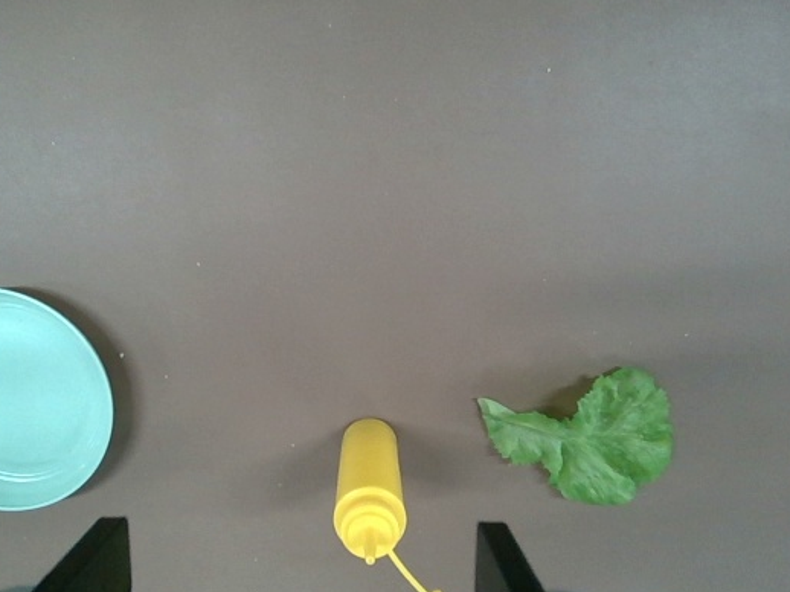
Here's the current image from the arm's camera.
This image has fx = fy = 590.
> Tapping the leaf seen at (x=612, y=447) on its right edge sends it which way, away from the centre or toward the centre of the image?
Toward the centre.
> Were this image turned on its side clockwise, would the leaf be shown above or below the yellow squeeze bottle seen at (x=368, y=514)?
Below.
